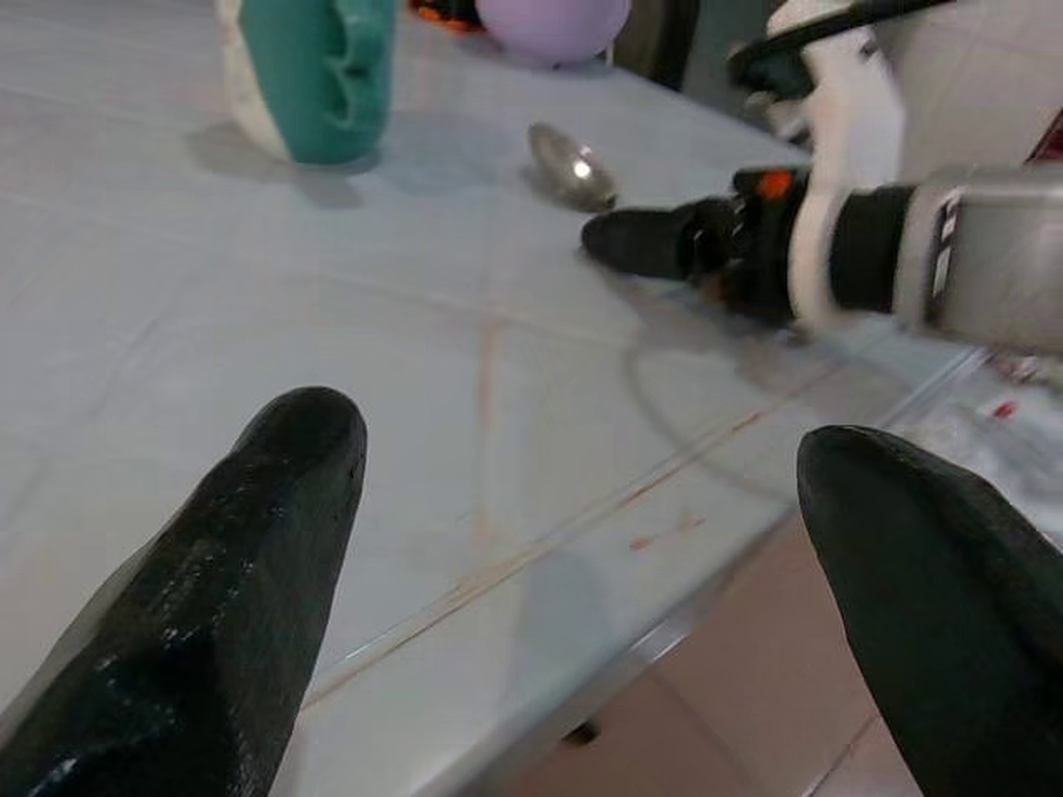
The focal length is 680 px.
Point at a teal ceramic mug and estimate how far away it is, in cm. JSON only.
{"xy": [308, 62], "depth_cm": 27.6}
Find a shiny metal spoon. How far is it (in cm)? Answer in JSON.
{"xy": [573, 170], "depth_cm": 34.3}
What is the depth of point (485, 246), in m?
0.300
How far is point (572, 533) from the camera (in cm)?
18.7
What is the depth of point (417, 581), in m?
0.165
